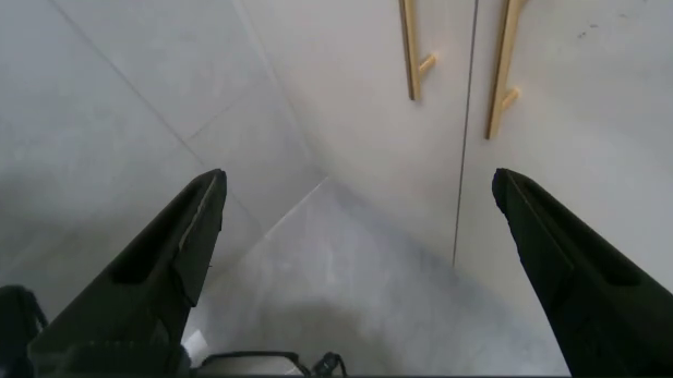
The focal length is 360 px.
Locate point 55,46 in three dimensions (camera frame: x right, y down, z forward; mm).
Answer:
(-372, -189, 465)

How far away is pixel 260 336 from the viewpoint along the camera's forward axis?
845 mm

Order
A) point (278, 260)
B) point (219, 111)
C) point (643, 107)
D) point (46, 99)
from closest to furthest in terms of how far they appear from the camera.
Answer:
point (643, 107) < point (46, 99) < point (219, 111) < point (278, 260)

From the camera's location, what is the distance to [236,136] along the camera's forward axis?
73.8 centimetres

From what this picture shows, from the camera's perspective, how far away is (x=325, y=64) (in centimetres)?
48.8

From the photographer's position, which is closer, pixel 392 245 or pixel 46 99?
pixel 46 99

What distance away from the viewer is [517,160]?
1.116ft

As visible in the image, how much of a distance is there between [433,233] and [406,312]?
0.236 meters

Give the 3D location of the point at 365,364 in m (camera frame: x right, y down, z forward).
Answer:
(0.062, 0.374, 0.760)

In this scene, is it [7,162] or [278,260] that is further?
[278,260]

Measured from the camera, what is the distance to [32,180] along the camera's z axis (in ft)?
1.750

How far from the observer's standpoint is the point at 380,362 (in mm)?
755

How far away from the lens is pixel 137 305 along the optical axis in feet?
0.244

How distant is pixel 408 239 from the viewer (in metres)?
0.869

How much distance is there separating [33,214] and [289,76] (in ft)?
1.545

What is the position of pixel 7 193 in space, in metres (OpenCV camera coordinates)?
(-0.487, 0.007, 0.522)

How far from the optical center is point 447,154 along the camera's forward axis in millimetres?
422

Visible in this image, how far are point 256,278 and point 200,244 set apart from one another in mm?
854

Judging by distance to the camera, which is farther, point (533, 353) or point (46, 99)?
point (533, 353)

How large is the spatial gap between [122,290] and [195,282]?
0.088 ft

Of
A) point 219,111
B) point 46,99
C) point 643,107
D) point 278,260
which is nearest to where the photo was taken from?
point 643,107

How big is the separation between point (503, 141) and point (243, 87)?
50.8 centimetres

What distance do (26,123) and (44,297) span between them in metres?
0.351
